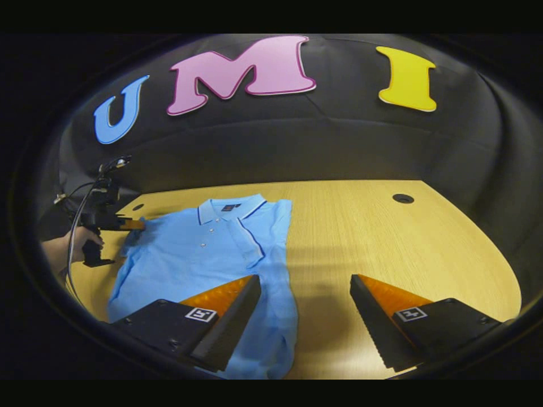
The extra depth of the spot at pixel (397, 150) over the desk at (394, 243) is 0.143 meters.
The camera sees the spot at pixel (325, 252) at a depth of 0.241 meters.
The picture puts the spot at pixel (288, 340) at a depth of 0.124 meters.
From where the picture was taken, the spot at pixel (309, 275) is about 0.210 meters away.
